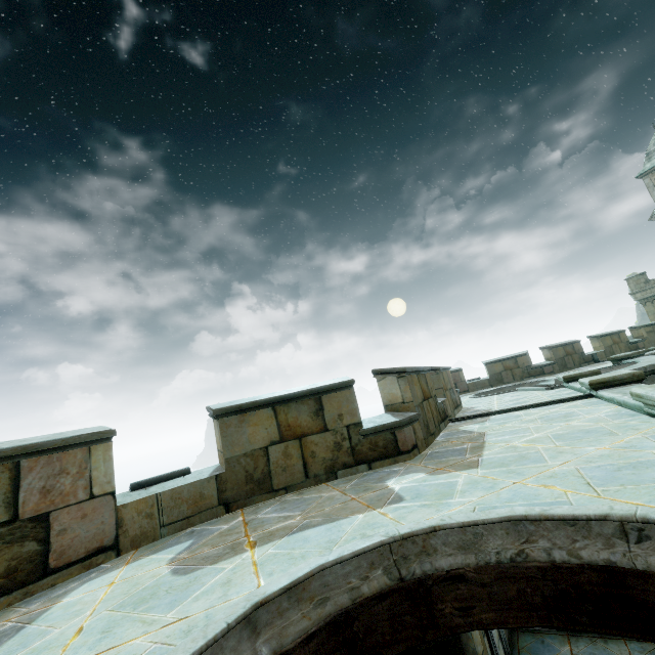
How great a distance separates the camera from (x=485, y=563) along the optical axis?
2.28 m

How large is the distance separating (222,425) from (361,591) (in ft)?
10.5

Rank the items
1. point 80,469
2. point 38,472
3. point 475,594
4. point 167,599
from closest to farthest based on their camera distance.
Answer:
point 475,594, point 167,599, point 38,472, point 80,469

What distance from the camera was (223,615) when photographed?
1.96m

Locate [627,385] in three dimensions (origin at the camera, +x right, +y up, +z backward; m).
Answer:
(5.96, -1.15, -6.50)

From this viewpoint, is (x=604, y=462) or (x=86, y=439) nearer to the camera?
(x=604, y=462)

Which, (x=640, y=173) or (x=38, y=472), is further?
(x=640, y=173)

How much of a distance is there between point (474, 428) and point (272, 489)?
4257 millimetres

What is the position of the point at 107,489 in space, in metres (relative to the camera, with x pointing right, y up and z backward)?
(-2.60, -1.92, -3.88)

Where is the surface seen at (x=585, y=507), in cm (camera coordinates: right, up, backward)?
(176, -122, -223)

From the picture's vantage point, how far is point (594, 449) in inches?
141

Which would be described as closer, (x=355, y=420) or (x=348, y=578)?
(x=348, y=578)

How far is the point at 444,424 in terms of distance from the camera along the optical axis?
7.73 meters

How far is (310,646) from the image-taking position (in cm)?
206

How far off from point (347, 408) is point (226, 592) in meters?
3.18

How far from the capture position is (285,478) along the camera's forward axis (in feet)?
16.1

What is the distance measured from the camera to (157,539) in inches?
159

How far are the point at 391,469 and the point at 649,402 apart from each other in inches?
132

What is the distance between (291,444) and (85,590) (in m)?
2.71

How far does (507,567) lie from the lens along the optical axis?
2281 millimetres

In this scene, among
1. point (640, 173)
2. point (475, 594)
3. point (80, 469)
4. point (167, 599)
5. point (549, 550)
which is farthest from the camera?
point (640, 173)

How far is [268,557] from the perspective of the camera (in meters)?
2.78

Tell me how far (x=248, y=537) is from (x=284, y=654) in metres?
1.53
